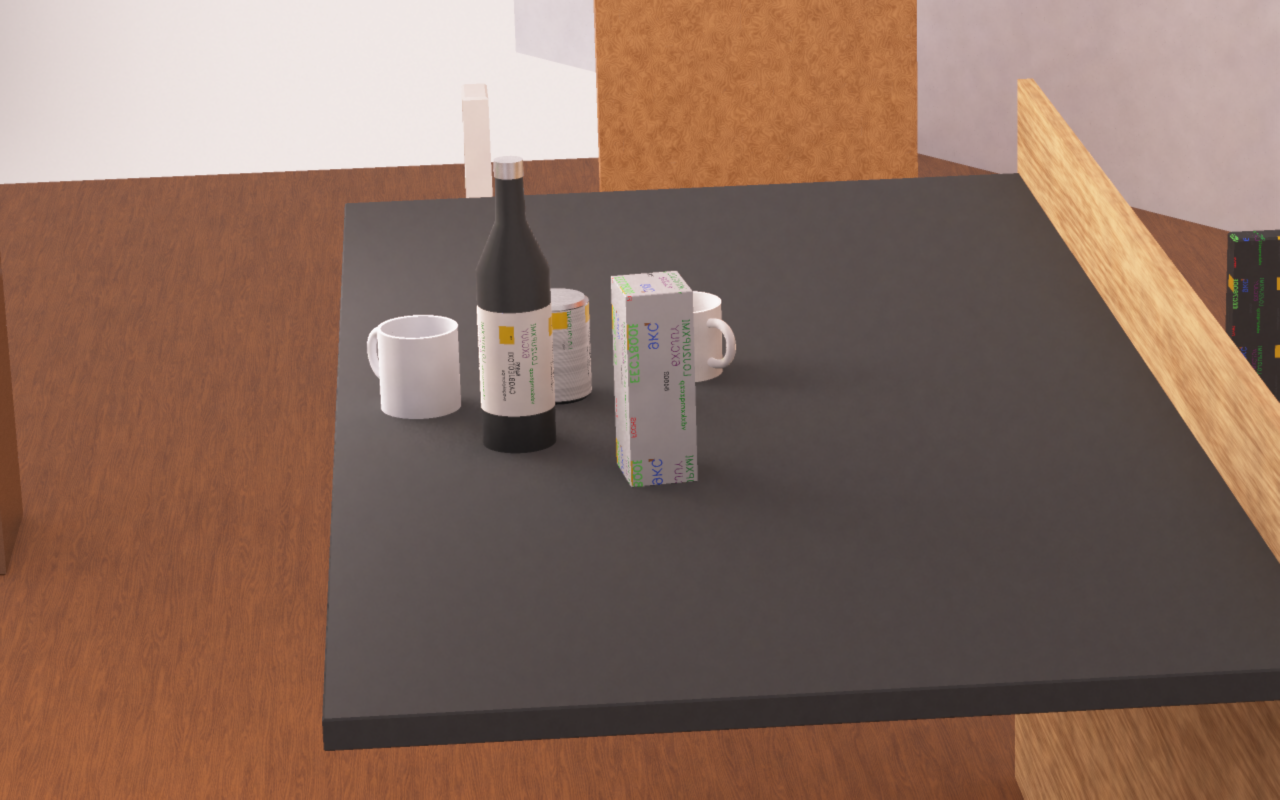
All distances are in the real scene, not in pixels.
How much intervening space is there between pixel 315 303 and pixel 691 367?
3.802 metres

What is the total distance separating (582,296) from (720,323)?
0.155 metres

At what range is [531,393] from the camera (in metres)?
3.674

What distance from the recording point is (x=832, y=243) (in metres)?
4.410

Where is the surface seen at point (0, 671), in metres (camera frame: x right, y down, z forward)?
(-0.971, 0.412, 5.461)

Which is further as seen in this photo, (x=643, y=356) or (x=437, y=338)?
(x=437, y=338)

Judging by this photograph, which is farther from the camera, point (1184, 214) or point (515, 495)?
point (1184, 214)

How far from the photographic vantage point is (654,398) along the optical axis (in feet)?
11.670

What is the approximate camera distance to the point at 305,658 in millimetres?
5475

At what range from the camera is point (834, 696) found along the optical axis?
307.0 centimetres

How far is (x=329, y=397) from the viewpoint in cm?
669.7

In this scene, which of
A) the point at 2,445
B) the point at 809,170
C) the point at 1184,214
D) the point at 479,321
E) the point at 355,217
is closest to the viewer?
the point at 479,321

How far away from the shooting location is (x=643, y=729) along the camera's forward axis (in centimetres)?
306.8

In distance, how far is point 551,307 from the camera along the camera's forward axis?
380.4 centimetres

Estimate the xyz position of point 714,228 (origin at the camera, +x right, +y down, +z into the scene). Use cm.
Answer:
(9.3, -21.4, 449.2)

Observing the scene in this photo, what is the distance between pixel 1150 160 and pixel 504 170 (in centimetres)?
430.4

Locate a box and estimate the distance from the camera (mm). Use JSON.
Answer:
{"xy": [654, 378], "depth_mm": 3551}

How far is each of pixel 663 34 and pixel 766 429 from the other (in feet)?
9.649
